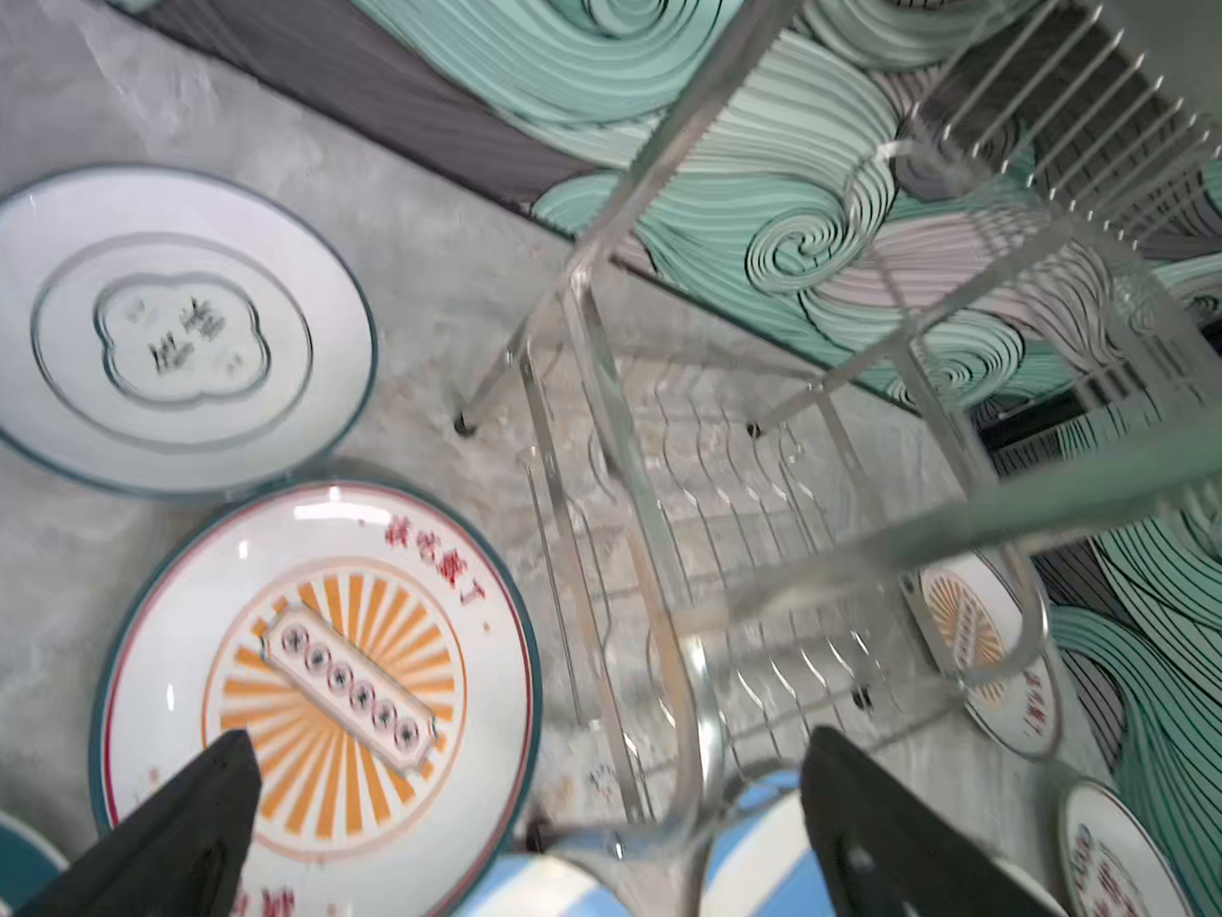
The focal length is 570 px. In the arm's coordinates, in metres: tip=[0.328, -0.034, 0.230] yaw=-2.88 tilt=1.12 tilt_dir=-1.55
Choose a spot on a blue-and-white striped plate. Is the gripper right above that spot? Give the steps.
Blue-and-white striped plate: pixel (532, 883)
Spot straight below the gripper: (310, 811)
Offset right in the picture ≈ 0.115 m
Offset up in the picture ≈ -0.028 m
Picture right, in the arm's axes = (cos(yaw), sin(yaw)) = (cos(-2.88), sin(-2.88)) = (-0.966, -0.259)
Picture up, in the arm's axes = (-sin(yaw), cos(yaw)) = (0.259, -0.966)
Move = offset right · picture right + offset up · picture up = 0.115 · (-0.966, -0.259) + (-0.028) · (0.259, -0.966) = (-0.118, -0.003) m
Target = tip + move = (0.328, -0.034) + (-0.118, -0.003) = (0.210, -0.037) m
Distance to move = √((-0.118)² + (-0.003)²) = 0.118 m
Lined up (within 0.02 m)? 0.118 ≥ 0.02, so no
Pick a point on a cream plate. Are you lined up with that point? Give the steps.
Cream plate: pixel (331, 629)
Spot straight below the gripper: (310, 811)
Offset right in the picture ≈ -0.005 m, after correcting for the viewing angle (in raw pixels, the point is right of the landing spot)
Offset up in the picture ≈ 0.074 m
Picture right, in the arm's axes = (cos(yaw), sin(yaw)) = (cos(-2.88), sin(-2.88)) = (-0.966, -0.259)
Picture up, in the arm's axes = (-sin(yaw), cos(yaw)) = (0.259, -0.966)
Move = offset right · picture right + offset up · picture up = -0.005 · (-0.966, -0.259) + 0.074 · (0.259, -0.966) = (0.024, -0.070) m
Target = tip + move = (0.328, -0.034) + (0.024, -0.070) = (0.352, -0.104) m
Distance to move = √(0.024² + (-0.070)²) = 0.074 m
Lined up (within 0.02 m)? 0.074 ≥ 0.02, so no
